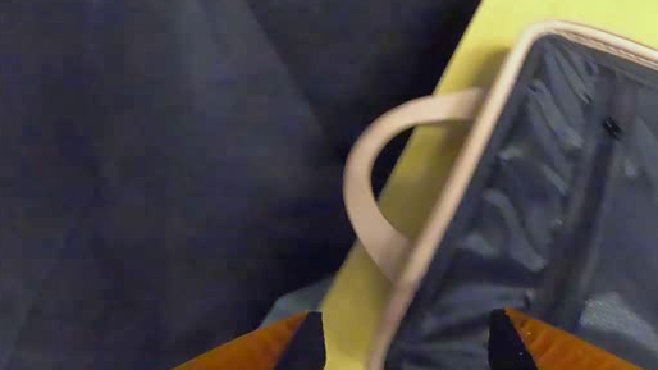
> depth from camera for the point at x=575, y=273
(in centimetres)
20.2cm.
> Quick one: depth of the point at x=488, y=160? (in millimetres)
229mm.
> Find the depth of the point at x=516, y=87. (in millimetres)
239mm.
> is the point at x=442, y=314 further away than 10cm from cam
Yes.
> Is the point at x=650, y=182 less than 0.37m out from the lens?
Yes.
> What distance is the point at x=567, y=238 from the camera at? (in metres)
0.213m.
